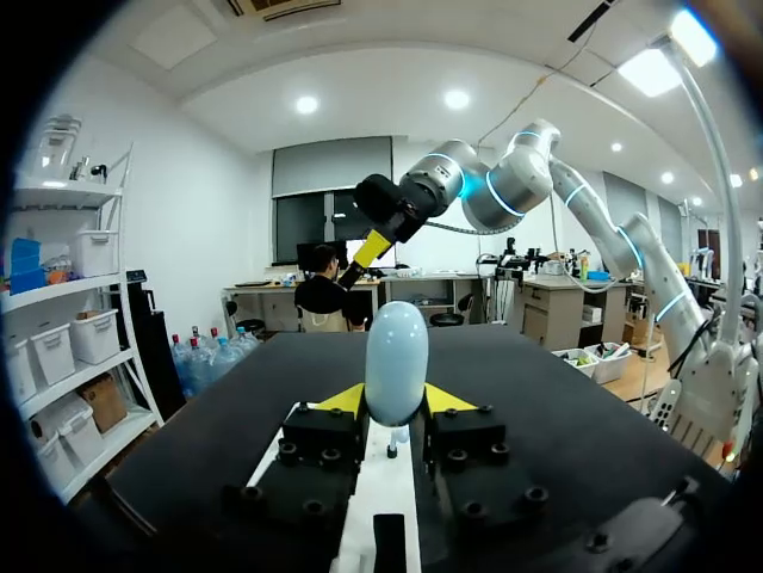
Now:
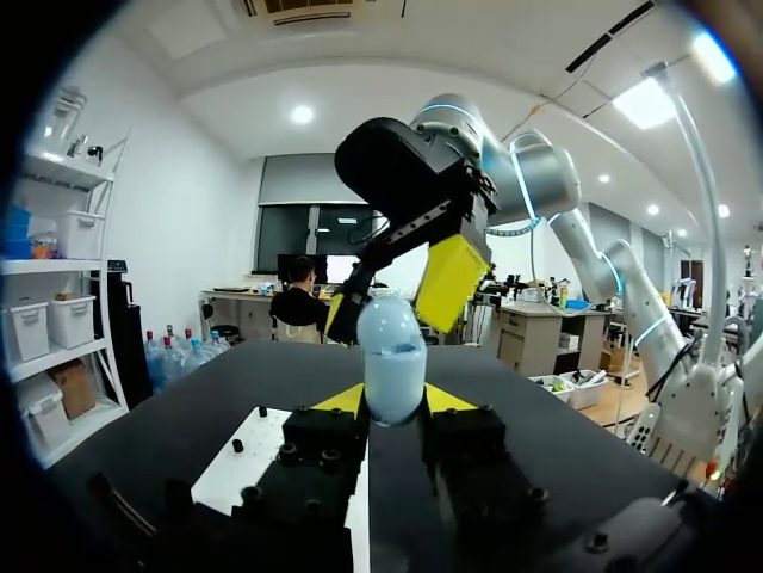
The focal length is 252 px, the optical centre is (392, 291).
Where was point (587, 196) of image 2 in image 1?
[600, 166]
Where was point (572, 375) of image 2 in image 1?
[596, 348]
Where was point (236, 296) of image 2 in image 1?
[258, 290]
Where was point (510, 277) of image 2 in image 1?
[531, 250]
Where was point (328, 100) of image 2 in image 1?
[331, 88]
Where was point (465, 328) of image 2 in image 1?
[489, 304]
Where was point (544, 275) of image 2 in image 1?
[564, 246]
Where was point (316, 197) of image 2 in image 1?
[329, 184]
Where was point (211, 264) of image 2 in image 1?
[231, 261]
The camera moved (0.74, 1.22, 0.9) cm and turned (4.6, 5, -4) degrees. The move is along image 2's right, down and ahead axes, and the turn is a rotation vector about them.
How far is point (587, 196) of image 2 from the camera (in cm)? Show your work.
Match in image 1: (600, 166)
Lens distortion: too large to triangulate
Estimated depth ≈ 288.8 cm
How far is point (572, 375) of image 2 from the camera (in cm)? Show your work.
Match in image 1: (596, 348)
Lens distortion: too large to triangulate
Estimated depth ≈ 149.6 cm
